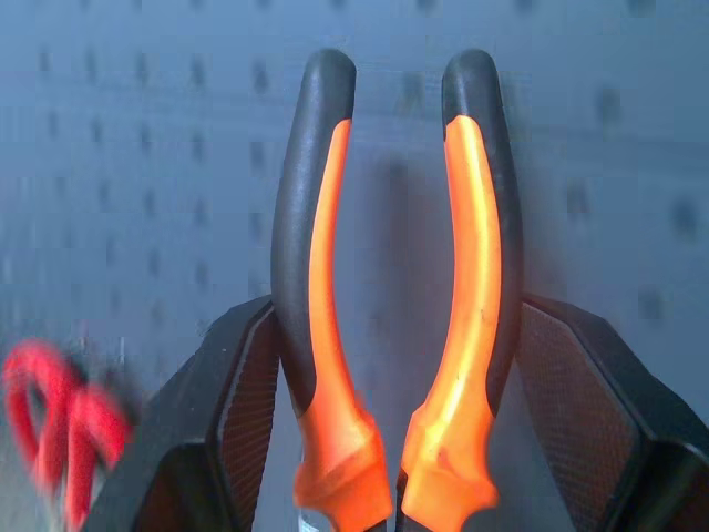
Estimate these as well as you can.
**Question:** Estimate the camera's range to point [291, 319].
**Answer:** 8.1 cm.

**Question:** How far apart are point [234, 450] and point [71, 512] in real space, point to point?
**Answer:** 17.4 cm.

**Question:** What distance is point [531, 58] from the camera at?
**Answer:** 11.0 cm.

